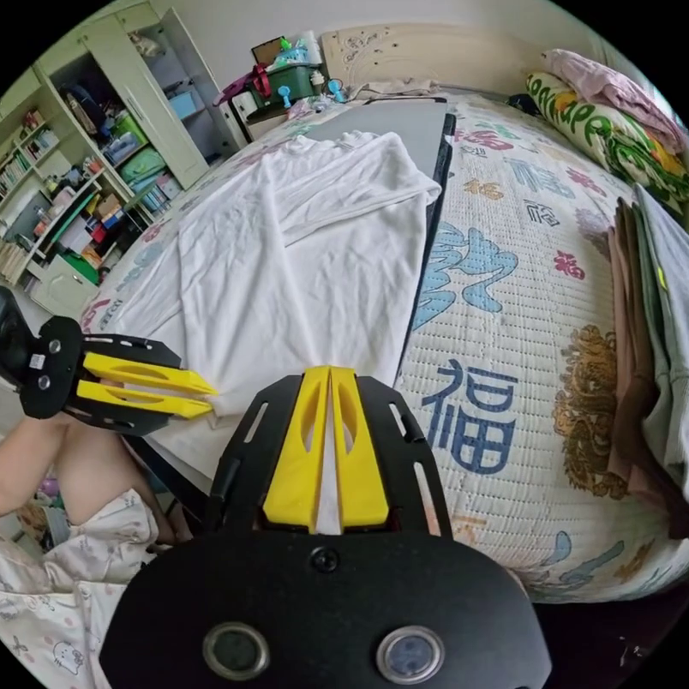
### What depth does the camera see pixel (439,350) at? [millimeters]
210 mm

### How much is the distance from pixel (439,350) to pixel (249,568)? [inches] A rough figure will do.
8 in

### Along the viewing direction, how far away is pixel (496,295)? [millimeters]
226 mm

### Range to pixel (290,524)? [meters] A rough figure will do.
0.05 m

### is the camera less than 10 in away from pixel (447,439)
Yes

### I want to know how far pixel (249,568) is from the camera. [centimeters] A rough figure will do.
3 cm

